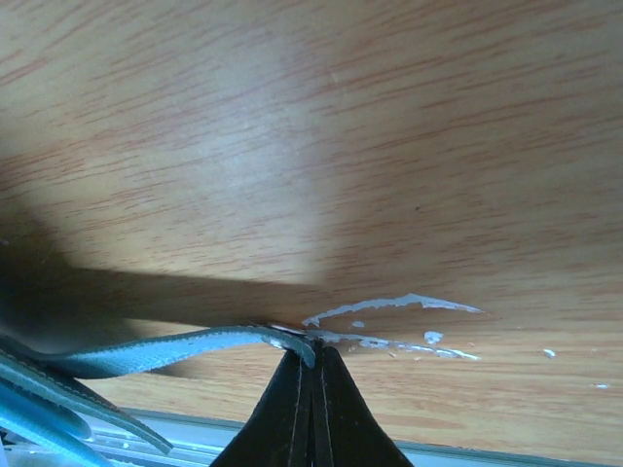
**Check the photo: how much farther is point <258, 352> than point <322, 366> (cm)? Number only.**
2.6

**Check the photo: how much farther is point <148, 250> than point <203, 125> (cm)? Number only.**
2.7

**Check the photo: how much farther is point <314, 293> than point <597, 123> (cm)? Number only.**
3.7

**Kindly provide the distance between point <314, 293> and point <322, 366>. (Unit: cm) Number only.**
1.6

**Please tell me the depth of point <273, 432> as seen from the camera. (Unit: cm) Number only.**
5.7

